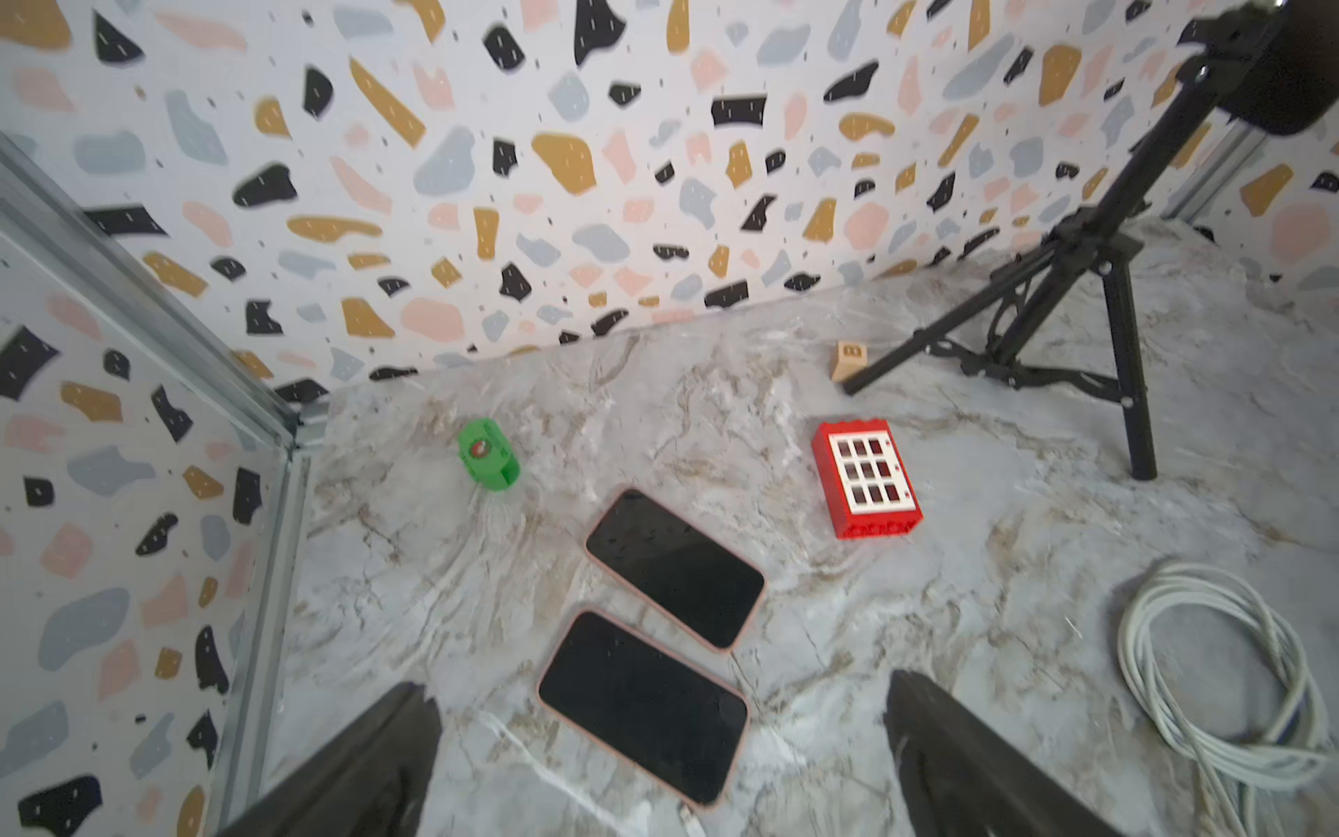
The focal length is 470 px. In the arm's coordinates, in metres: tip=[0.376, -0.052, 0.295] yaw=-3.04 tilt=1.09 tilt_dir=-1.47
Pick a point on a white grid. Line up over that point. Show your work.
White grid: pixel (872, 475)
Where the gripper would land: (666, 764)
Error right in the picture ≈ 0.182 m
Error up in the picture ≈ 0.196 m
Picture right, in the arm's axes = (cos(yaw), sin(yaw)) = (cos(-3.04), sin(-3.04)) = (-0.995, -0.101)
Picture up, in the arm's axes = (-sin(yaw), cos(yaw)) = (0.101, -0.995)
Move = error right × picture right + error up × picture up = 0.182 × (-0.995, -0.101) + 0.196 × (0.101, -0.995) = (-0.161, -0.213) m
New position = tip + move = (0.376, -0.052) + (-0.161, -0.213) = (0.215, -0.265) m
Distance to move = √((-0.161)² + (-0.213)²) = 0.267 m
Lined up already (within 0.02 m)? 0.267 ≥ 0.02, so no
